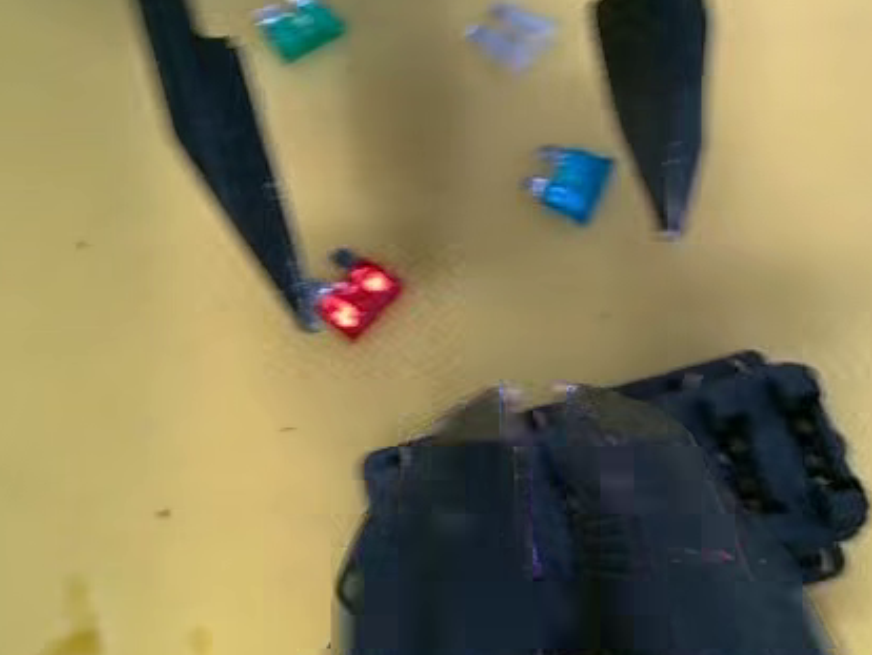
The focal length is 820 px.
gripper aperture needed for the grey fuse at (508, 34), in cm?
2.0 cm
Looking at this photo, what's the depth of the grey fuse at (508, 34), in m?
0.222 m
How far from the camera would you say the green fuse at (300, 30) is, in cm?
21.3 cm
